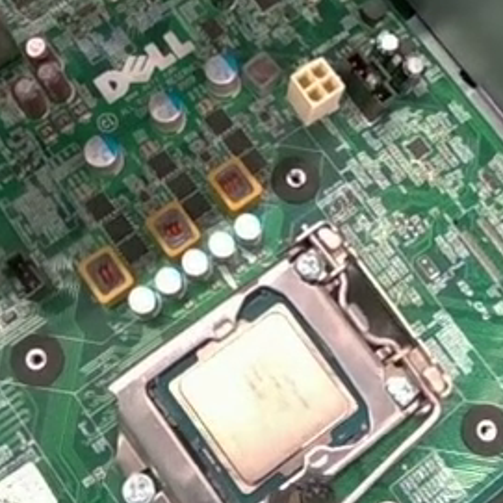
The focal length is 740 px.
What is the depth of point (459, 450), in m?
0.17
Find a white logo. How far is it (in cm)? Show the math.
Pixel: (116, 82)
Endpoints: (100, 93), (181, 40)
Size in the image = √((181 − 100)² + (93 − 40)²) = 97 px
Physical size ≈ 2.5 cm
Distance from the camera = focal length × physical size / size in the image = 740 × 2.5 / 97 = 19.1 cm
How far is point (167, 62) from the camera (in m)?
0.19
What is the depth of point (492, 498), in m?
0.17
